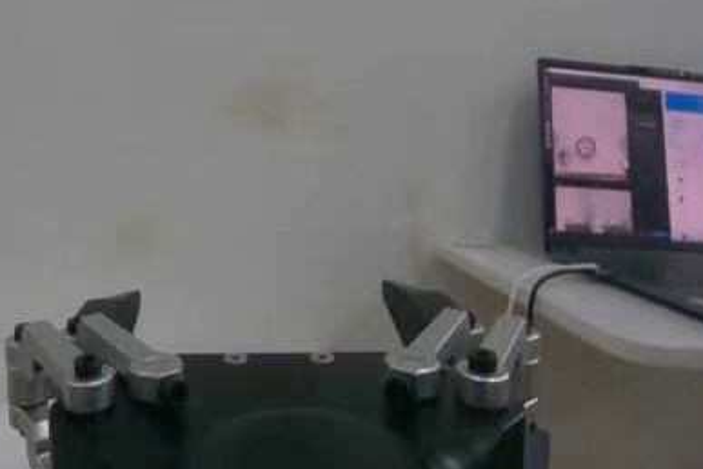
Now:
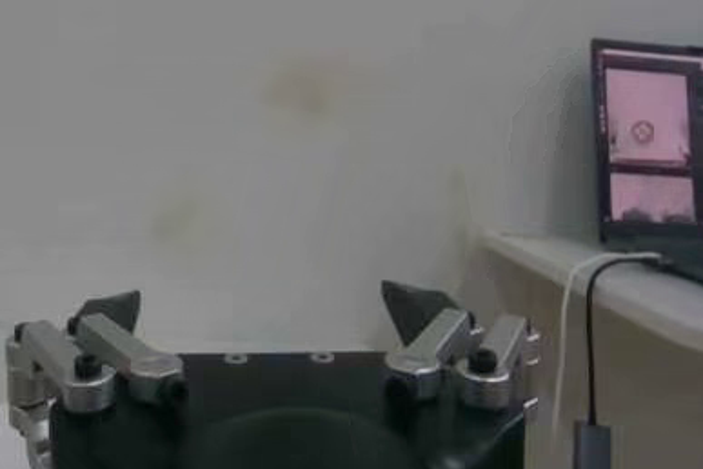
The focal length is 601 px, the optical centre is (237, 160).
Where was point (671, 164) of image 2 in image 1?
[611, 178]
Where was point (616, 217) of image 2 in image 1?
[560, 228]
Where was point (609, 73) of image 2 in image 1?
[554, 91]
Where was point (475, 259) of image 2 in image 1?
[427, 269]
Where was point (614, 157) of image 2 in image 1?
[559, 171]
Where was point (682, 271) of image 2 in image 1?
[617, 281]
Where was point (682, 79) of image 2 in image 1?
[621, 96]
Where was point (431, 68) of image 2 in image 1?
[386, 84]
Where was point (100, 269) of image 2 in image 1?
[62, 283]
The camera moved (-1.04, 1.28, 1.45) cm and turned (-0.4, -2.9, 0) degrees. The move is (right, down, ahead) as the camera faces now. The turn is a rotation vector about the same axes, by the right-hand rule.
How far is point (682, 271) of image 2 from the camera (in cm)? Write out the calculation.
Same point in image 1: (617, 281)
Lens distortion: small
Without the rotation = (617, 281) rotated by (0.4, 2.9, 0) degrees = (660, 281)
Parallax in x = 660 − 682 = -22 px
Pixels from centre = 660 − 237 = 423 px
Depth = (focal length × move right − pixels from centre × move ahead) / parallax = (601 × (-1.04) − 423 × 1.45) / (-22) = (-625.04 − 613.35) / (-22) = -1238.39 / (-22) = 56.3 cm
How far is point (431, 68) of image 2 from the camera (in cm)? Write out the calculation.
Same point in image 1: (386, 84)
Lens distortion: small
Without the rotation = (386, 84) rotated by (0.4, 2.9, 0) degrees = (419, 79)
Parallax in x = 419 − 431 = -12 px
Pixels from centre = 419 − 237 = 182 px
Depth = (focal length × move right − pixels from centre × move ahead) / parallax = (601 × (-1.04) − 182 × 1.45) / (-12) = (-625.04 − 263.9) / (-12) = -888.94 / (-12) = 74.1 cm
